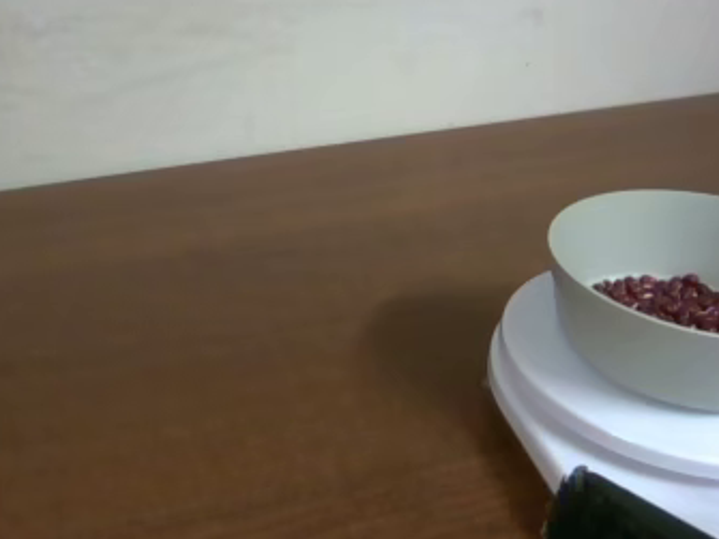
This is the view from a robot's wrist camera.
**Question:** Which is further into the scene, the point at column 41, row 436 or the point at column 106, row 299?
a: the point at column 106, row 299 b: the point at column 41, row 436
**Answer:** a

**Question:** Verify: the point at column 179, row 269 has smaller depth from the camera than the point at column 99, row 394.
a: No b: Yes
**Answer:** a

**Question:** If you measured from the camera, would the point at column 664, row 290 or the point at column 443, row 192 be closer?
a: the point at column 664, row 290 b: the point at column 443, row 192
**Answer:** a

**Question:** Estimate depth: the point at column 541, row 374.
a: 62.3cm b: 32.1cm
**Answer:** b

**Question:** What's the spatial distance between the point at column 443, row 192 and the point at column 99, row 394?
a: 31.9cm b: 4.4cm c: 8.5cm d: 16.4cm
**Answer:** a

